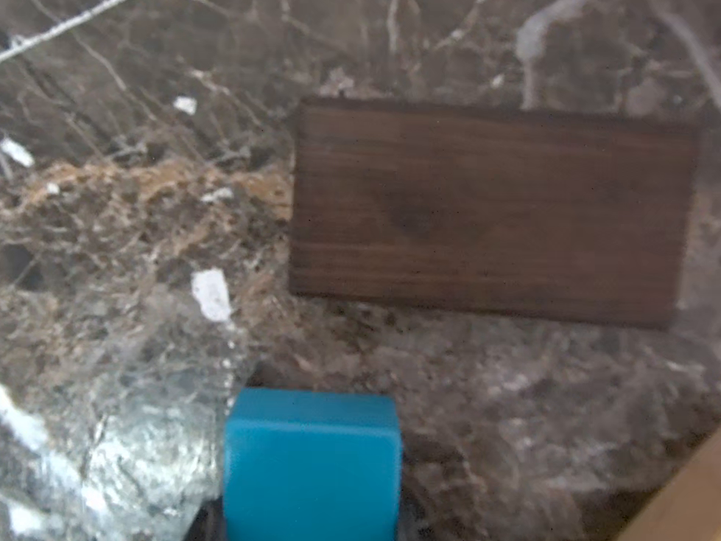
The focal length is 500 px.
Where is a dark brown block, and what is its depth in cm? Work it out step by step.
Position in the image: (451, 206)
Edge pixels: (294, 196), (686, 226)
Apparent size = sqrt((686 - 294)^2 + (226 - 196)^2) = 393 px
Real size ≈ 5.9 cm
Distance from the camera = focal length * real size / apparent size = 500 * 5.9 / 393 = 7.5 cm
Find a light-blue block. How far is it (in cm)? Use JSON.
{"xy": [308, 445], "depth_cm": 8.0}
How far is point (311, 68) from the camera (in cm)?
8.9
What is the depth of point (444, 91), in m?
0.088
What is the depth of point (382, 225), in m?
0.077
